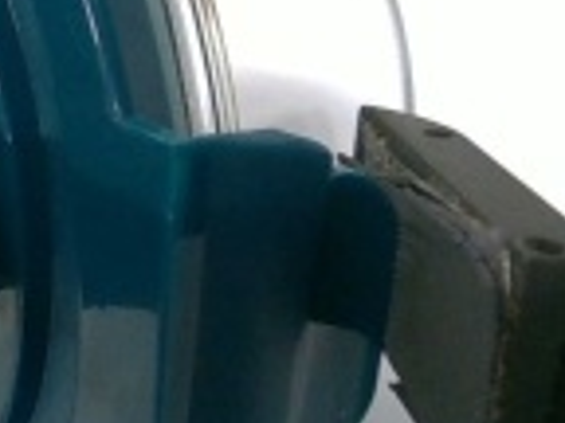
Q1. What is the depth value of the spot at (25, 123)?
[A] 83 mm
[B] 117 mm
A1. A

Q2. Checking: how far is the spot at (60, 25) from my camera right now?
[A] 8 mm
[B] 77 mm
[C] 17 mm
[D] 37 mm
A2. B

Q3. How far off is the spot at (539, 287) from whoever took this picture?
[A] 35 mm
[B] 74 mm
[C] 155 mm
A3. B

